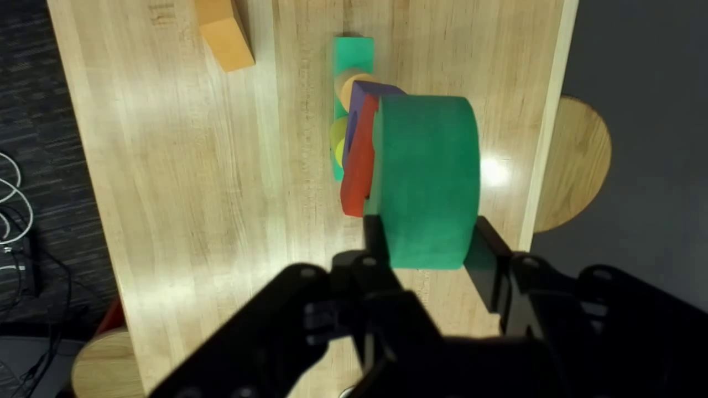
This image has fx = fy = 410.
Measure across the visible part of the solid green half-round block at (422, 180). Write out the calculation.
Physical size ≈ 7.5 cm
Edge pixels: (418, 268), (427, 96)
Size in the image = √((427 - 418)² + (268 - 96)²) = 172 px
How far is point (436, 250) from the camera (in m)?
0.163
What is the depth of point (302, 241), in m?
0.583
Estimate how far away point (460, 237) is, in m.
0.161
